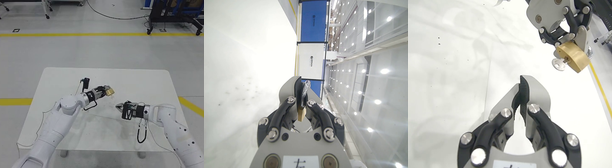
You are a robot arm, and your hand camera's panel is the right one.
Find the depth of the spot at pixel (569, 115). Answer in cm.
About 29.9 cm

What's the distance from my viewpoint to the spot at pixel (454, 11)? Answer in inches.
About 11.8 in

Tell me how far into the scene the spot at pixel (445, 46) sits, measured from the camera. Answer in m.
About 0.254 m

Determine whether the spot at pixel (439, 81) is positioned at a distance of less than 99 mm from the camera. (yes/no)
No

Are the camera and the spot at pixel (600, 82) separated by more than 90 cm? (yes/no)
Yes

